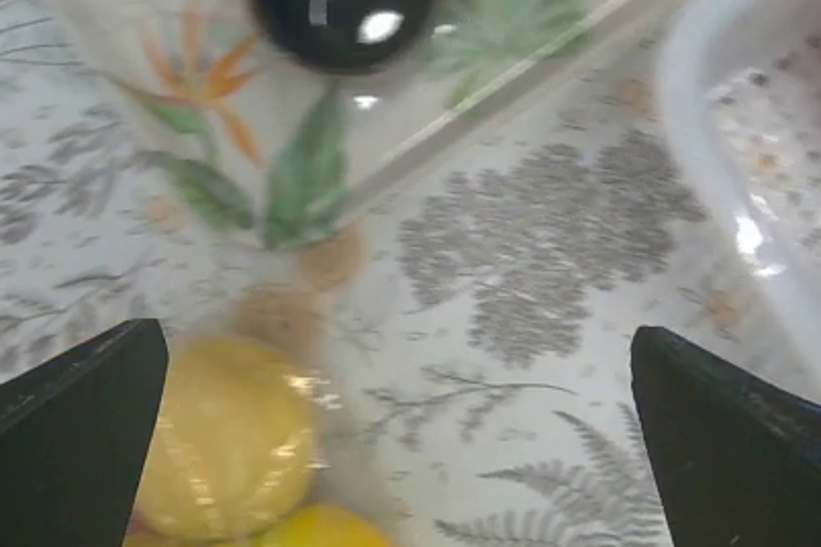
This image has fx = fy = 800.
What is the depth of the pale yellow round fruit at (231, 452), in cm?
27.5
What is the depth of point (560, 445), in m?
0.347
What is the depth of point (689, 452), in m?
0.121
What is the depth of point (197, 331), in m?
0.342
